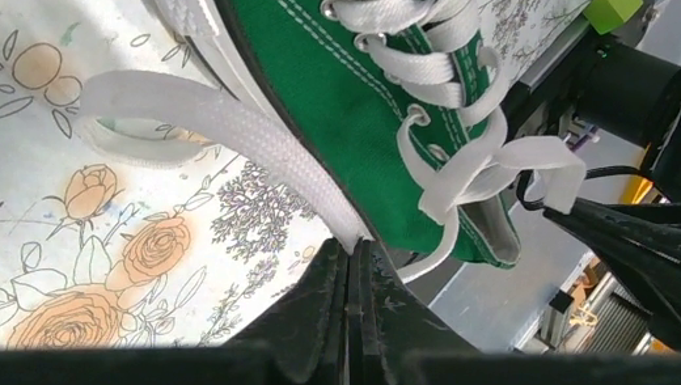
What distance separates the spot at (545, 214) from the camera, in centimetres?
about 21.8 centimetres
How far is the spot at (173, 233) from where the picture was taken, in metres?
about 0.212 metres
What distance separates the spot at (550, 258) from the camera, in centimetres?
about 67.0 centimetres
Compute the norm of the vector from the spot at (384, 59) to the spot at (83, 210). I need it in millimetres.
about 104 millimetres
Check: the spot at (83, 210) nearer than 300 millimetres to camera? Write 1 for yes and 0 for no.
1
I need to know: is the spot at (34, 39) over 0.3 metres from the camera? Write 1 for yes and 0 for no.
0
